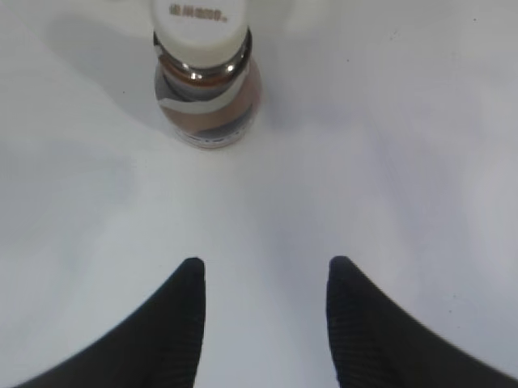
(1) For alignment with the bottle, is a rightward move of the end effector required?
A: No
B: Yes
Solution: A
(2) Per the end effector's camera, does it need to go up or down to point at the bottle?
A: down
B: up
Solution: B
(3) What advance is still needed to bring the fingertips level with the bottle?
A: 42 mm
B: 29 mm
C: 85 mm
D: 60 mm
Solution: D
